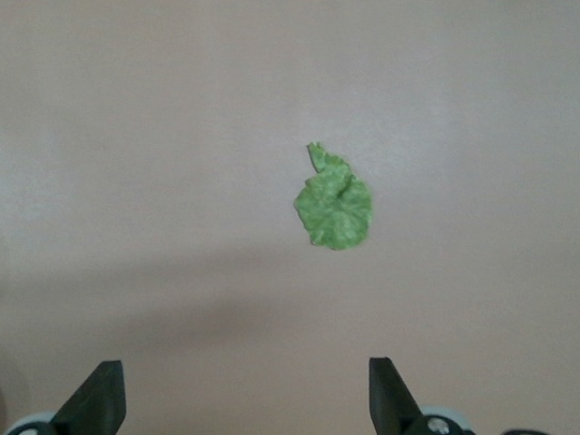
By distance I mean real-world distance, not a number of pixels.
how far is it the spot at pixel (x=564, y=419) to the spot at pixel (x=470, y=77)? about 492 millimetres
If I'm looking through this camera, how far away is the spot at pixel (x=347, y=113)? about 560 millimetres
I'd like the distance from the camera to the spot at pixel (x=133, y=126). about 553 millimetres
